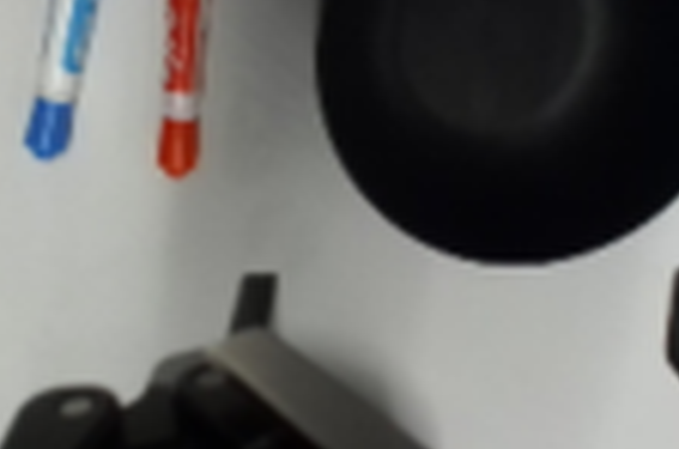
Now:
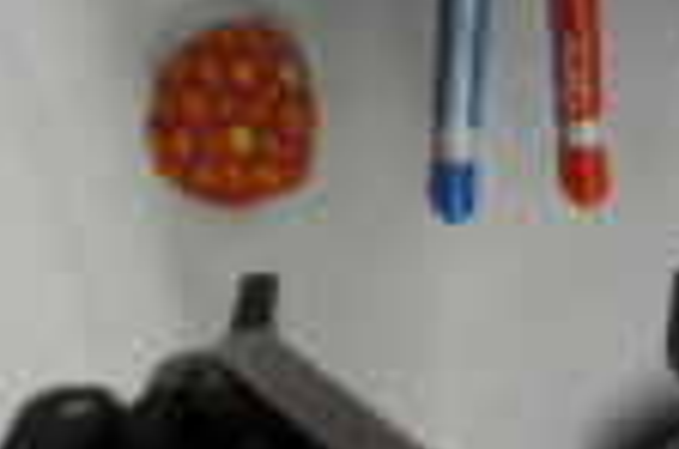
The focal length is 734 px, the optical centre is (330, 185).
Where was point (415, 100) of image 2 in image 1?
[28, 33]
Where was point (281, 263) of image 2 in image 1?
out of view
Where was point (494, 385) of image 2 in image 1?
[70, 327]
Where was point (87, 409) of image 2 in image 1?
on the gripper
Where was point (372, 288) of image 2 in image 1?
out of view
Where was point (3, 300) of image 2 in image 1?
out of view
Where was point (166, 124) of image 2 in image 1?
out of view
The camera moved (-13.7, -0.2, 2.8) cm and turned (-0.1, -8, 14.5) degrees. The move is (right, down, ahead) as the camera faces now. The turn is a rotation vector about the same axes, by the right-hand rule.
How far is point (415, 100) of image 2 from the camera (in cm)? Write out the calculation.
In image 1: (28, 33)
Lens distortion: small
With the camera's turn undone = (28, 33) rotated by (0.1, 8, -14.5) degrees = (114, 103)
Disparity in x = 114 - 415 = -301 px
Pixels from centre = 114 - 330 = -216 px
Depth = (focal length × move right - pixels from centre × move ahead) / disparity = (734 × (-13.7) - (-216) × 2.8) / (-301) = (-10055.8 - (-604.8)) / (-301) = -9451 / (-301) = 31.4 cm
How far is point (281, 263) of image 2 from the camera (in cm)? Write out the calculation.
In image 1: out of view, so can't triangulate
Estimated depth ≈ 33.4 cm
